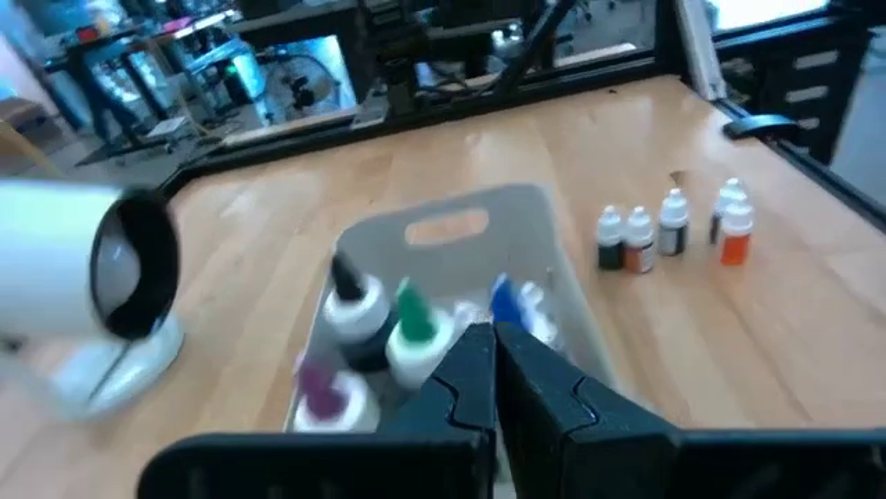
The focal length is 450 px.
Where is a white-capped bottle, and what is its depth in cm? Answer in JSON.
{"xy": [674, 205], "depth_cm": 29.9}
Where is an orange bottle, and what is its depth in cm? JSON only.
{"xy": [737, 226], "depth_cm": 28.4}
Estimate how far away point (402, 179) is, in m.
0.53
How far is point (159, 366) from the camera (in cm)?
35.0
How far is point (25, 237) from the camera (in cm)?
26.2
